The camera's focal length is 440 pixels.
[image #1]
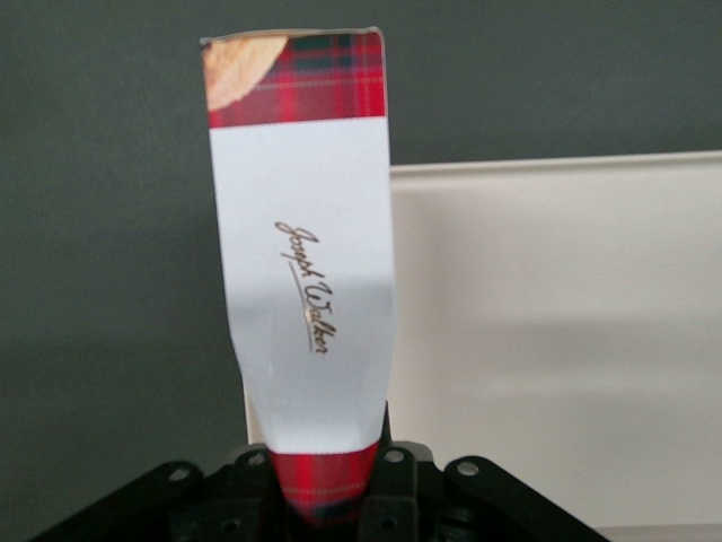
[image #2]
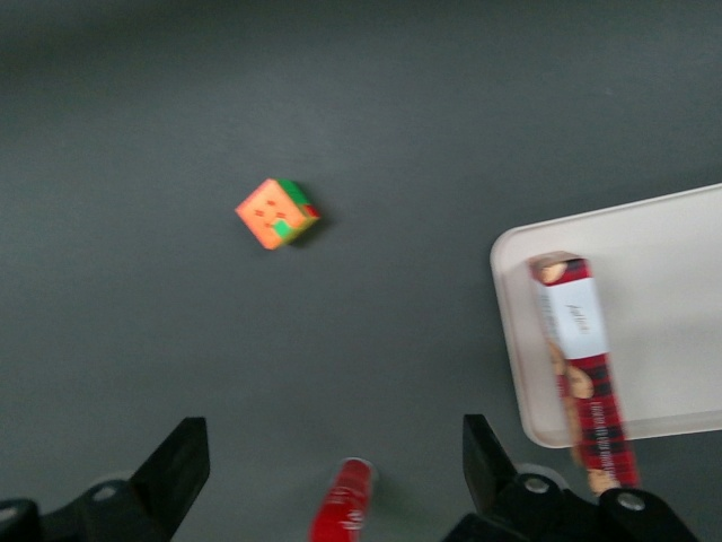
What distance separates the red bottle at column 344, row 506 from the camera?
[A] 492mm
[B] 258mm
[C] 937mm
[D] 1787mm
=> A
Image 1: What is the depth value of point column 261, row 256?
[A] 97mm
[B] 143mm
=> A
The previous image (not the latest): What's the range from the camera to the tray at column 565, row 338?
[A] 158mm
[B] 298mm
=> B
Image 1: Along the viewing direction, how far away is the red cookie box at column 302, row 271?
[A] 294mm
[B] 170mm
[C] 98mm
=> C
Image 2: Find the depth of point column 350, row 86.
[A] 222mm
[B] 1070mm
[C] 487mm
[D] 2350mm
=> C
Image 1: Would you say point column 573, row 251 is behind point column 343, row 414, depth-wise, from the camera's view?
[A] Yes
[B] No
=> A
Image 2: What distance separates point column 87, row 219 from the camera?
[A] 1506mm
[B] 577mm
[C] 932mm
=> B
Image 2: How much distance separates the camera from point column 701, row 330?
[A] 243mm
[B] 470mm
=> B
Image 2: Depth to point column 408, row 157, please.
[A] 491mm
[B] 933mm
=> A
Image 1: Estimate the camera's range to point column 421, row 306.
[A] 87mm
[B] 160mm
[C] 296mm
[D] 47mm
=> C
